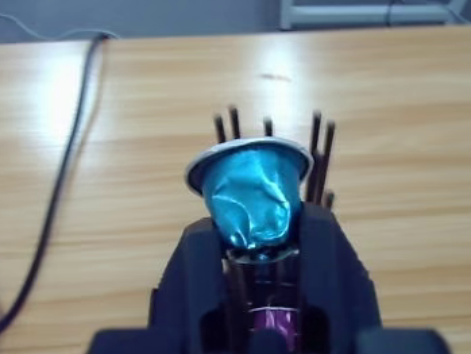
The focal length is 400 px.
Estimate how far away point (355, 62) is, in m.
0.47
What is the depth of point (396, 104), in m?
0.44
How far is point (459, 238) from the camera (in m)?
0.36
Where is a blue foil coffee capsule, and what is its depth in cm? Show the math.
Pixel: (246, 179)
Endpoints: (248, 139), (248, 249)
Size in pixels = 249 - 139 = 110 px
Actual size ~ 2.9 cm
Depth = focal length * actual size / size in pixels = 400 * 2.9 / 110 = 10.5 cm
